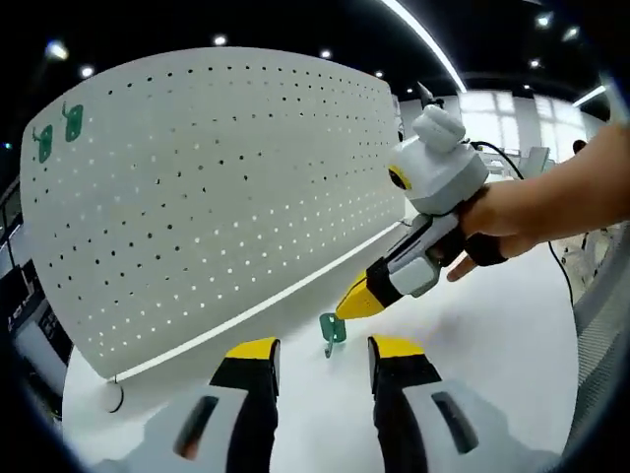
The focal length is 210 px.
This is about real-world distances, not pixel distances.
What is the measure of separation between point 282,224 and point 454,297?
25.4cm

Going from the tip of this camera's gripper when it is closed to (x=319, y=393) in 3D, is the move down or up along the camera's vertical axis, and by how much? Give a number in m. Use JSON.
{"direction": "down", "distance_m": 0.085}

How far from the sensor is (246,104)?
0.677 feet

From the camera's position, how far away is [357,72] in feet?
1.03

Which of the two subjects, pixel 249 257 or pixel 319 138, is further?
pixel 319 138

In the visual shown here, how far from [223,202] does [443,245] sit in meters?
0.22

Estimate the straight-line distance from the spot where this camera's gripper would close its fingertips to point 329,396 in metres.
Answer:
0.09

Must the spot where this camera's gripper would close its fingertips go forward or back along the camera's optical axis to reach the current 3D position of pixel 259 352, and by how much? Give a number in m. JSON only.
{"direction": "back", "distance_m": 0.038}

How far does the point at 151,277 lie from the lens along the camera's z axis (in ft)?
0.56

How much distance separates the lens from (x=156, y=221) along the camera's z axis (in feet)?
0.55

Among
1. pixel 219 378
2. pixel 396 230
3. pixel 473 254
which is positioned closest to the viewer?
pixel 219 378

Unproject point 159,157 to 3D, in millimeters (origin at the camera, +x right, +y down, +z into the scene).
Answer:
(-168, -88, 157)

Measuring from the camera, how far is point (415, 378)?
2.52 inches

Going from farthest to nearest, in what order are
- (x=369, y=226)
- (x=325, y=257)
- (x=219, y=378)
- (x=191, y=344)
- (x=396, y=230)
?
(x=396, y=230), (x=369, y=226), (x=325, y=257), (x=191, y=344), (x=219, y=378)

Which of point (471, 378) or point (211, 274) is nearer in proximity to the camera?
point (471, 378)

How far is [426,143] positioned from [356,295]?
0.13 meters

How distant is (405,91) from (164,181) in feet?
18.98

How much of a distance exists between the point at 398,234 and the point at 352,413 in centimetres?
38.7

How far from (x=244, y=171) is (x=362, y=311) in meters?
0.20

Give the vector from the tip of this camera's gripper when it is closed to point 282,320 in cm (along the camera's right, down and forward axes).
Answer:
(-4.7, 5.3, 12.9)

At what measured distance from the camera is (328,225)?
0.34m

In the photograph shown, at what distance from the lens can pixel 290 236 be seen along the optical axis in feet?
0.96

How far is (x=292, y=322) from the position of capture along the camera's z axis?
0.25 metres

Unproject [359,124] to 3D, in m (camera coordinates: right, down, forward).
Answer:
(0.074, -0.219, 0.344)

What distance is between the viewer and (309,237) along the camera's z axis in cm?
31.5

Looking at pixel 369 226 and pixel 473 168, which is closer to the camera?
pixel 473 168

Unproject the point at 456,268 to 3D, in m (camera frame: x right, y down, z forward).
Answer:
(0.152, 0.031, 0.195)
